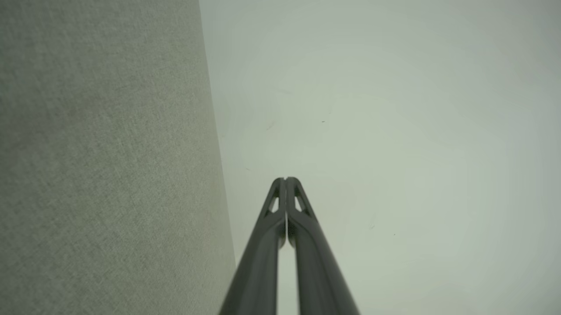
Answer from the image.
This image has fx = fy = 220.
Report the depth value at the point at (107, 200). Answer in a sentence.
The distance between the lens and the point at (107, 200) is 5.5 inches.
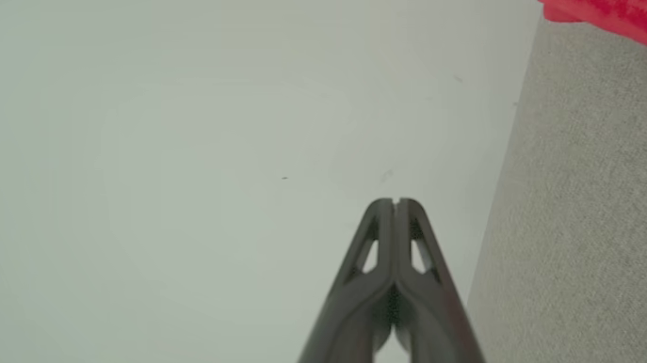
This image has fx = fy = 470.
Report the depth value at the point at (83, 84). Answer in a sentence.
The distance between the lens and the point at (83, 84) is 17.5 inches.
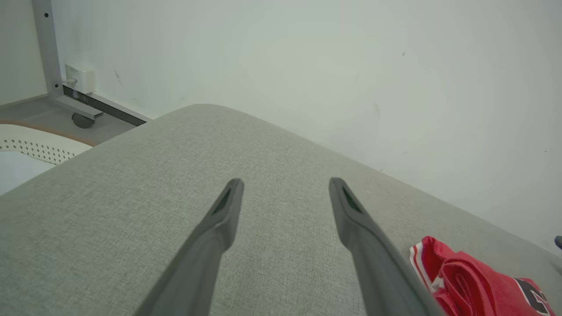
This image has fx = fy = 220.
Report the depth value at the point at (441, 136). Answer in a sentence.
The distance between the lens and the point at (441, 136) is 25.4 inches.
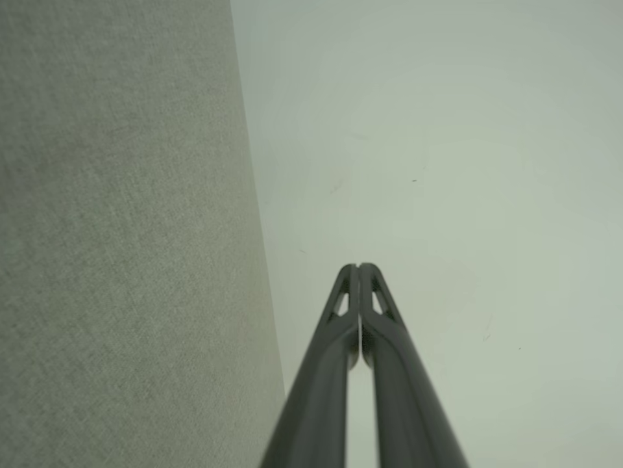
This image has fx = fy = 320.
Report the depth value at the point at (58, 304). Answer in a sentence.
The distance between the lens and the point at (58, 304) is 5.4 inches.
